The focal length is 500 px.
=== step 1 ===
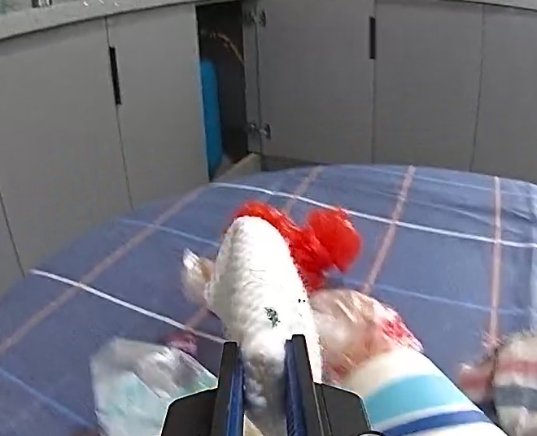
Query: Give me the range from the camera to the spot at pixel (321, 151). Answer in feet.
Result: From where the picture was taken, the spot at pixel (321, 151) is about 6.6 feet away.
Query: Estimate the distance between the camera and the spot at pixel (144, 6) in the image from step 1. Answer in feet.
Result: The spot at pixel (144, 6) in the image from step 1 has a depth from the camera of 4.0 feet.
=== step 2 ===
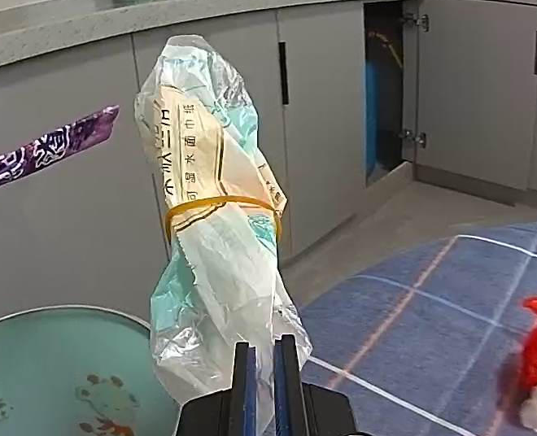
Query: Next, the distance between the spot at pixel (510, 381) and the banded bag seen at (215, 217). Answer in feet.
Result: In the real scene, the spot at pixel (510, 381) and the banded bag seen at (215, 217) are separated by 0.7 feet, point to point.
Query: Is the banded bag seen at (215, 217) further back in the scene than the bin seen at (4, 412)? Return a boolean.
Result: False
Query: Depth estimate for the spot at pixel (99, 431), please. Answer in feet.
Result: The distance between the camera and the spot at pixel (99, 431) comes out to 1.4 feet.
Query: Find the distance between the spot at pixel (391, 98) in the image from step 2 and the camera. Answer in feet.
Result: Seen from the camera, the spot at pixel (391, 98) in the image from step 2 lies at a depth of 6.3 feet.
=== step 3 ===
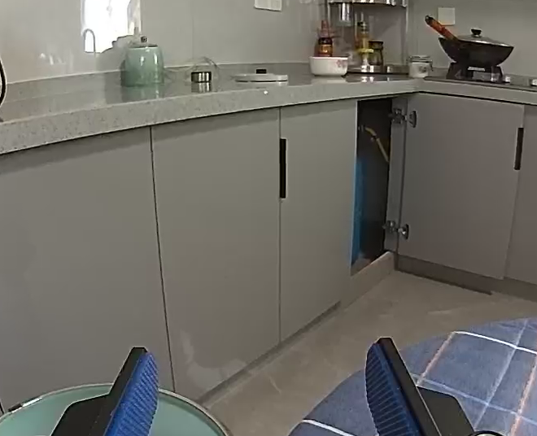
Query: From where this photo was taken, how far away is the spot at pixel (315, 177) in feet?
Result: In camera coordinates, the spot at pixel (315, 177) has a depth of 4.6 feet.
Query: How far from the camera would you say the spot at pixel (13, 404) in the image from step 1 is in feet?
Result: The depth at the spot at pixel (13, 404) in the image from step 1 is 0.8 feet.
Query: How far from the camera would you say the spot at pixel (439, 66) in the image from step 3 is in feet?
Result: Measured from the camera, the spot at pixel (439, 66) in the image from step 3 is 7.2 feet away.
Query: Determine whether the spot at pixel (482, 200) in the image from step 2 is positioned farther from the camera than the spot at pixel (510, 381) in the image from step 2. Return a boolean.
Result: True
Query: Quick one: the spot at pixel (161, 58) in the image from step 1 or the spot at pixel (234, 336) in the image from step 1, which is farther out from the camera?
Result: Given the spot at pixel (234, 336) in the image from step 1 and the spot at pixel (161, 58) in the image from step 1, the farther one from the lens is the spot at pixel (161, 58) in the image from step 1.
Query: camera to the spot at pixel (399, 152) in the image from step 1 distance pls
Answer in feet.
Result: In camera coordinates, the spot at pixel (399, 152) in the image from step 1 has a depth of 6.1 feet.
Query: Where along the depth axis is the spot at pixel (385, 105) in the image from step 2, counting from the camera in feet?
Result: Judging by eye, the spot at pixel (385, 105) in the image from step 2 is 6.3 feet from the camera.
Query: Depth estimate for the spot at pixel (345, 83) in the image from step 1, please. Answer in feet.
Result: The depth at the spot at pixel (345, 83) in the image from step 1 is 6.0 feet.
